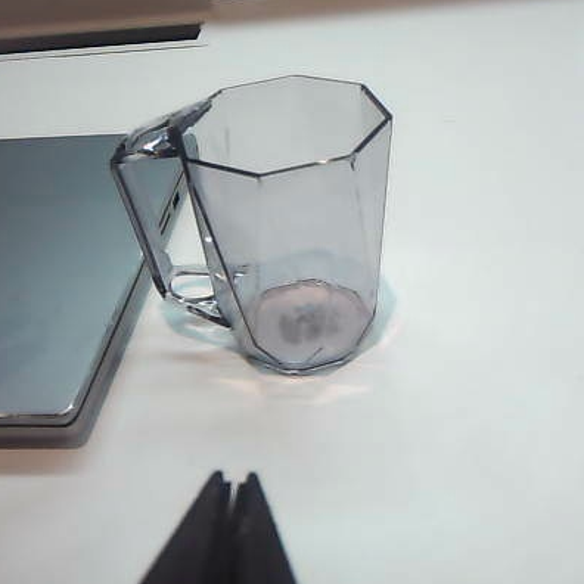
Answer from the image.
how far is the cup at [291, 214] off the gripper centerline, left or right?
Answer: About 3 millimeters right.
